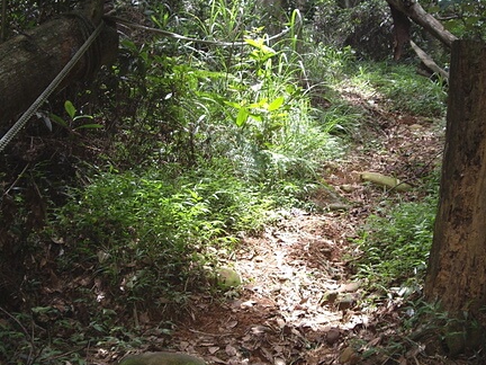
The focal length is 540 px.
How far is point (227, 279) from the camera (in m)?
3.542
